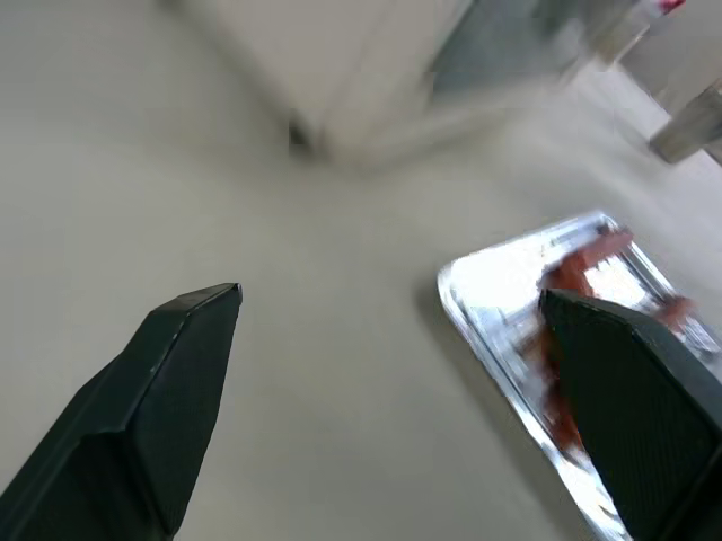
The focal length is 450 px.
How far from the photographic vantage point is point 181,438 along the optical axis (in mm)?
69

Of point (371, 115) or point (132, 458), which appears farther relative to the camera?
point (371, 115)

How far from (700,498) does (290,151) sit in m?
0.21

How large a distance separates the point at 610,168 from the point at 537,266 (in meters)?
0.19

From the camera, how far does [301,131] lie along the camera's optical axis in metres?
0.23

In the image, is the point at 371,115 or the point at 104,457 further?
the point at 371,115

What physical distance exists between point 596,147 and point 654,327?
39.2cm

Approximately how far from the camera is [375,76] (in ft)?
0.54

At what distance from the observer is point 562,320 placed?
3.62 inches

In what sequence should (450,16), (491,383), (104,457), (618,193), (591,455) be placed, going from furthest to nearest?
(618,193) → (491,383) → (450,16) → (591,455) → (104,457)

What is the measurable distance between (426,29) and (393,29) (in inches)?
0.47

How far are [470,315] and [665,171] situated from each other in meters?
0.36

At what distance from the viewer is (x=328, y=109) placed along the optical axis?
189 mm

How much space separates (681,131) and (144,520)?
1.905 ft

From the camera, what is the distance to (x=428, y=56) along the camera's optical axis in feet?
0.51

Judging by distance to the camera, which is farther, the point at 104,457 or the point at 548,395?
the point at 548,395

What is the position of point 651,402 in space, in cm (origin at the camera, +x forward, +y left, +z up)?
(6.5, -4.3, -1.9)

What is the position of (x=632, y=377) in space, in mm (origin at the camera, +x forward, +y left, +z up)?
(69, -43, -17)

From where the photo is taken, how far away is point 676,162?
1.548 ft

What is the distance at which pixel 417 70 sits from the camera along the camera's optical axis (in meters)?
0.16

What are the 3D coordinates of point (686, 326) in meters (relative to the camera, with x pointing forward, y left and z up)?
(0.298, -0.222, -0.037)

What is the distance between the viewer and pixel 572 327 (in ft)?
0.29

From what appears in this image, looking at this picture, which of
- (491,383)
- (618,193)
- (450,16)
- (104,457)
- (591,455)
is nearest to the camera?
(104,457)
